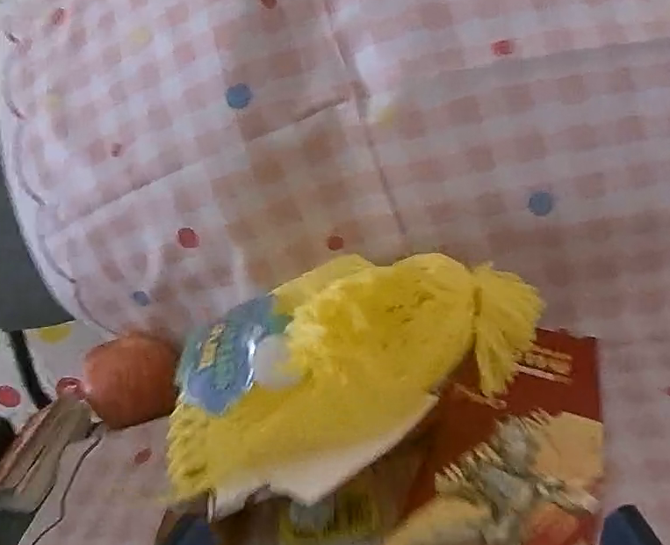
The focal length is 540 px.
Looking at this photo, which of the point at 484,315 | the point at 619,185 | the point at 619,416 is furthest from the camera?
the point at 619,185

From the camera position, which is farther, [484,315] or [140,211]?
[140,211]

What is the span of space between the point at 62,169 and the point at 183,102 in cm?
12.0

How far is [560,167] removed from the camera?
29.0 cm

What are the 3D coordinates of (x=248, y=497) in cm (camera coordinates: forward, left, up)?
(21.8, 4.0, -9.6)

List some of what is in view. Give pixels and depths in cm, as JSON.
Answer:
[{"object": "yellow fringed wrapper", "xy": [320, 381], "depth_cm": 19.3}, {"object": "apple", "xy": [129, 378], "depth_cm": 38.6}, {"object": "red printed sheet", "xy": [522, 486], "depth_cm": 21.1}]

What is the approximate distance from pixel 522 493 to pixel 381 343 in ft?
0.308

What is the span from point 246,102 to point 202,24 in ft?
0.197

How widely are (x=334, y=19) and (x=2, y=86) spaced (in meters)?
0.285

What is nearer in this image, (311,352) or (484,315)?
(311,352)

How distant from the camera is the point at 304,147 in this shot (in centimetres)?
31.4

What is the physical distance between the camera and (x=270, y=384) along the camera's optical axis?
197 millimetres

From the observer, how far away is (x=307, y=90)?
30.6 cm

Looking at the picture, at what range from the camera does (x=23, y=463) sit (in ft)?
1.121

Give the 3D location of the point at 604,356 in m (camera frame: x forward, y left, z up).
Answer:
(0.304, -0.167, -0.048)

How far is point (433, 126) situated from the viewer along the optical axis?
0.973 feet

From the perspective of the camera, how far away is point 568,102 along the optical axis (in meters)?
0.274

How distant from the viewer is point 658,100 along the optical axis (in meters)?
0.259
